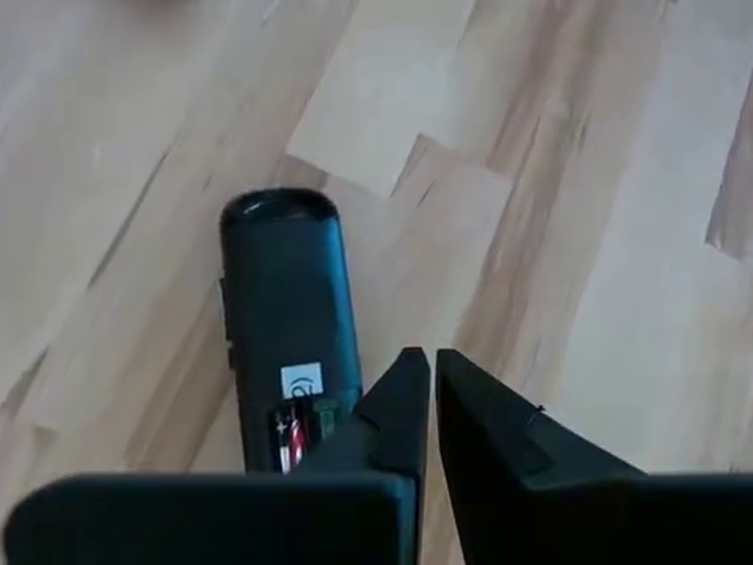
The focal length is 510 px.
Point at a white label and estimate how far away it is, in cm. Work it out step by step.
Position in the image: (298, 375)
Endpoints: (280, 383), (321, 378)
Apparent span = √((321 - 280)² + (383 - 378)²) = 41 px
Real span ≈ 1.3 cm
Distance from the camera = focal length · real span / apparent span = 510 · 1.3 / 41 = 16.2 cm
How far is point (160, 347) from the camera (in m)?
0.171
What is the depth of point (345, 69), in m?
0.203
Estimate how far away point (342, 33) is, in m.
0.205
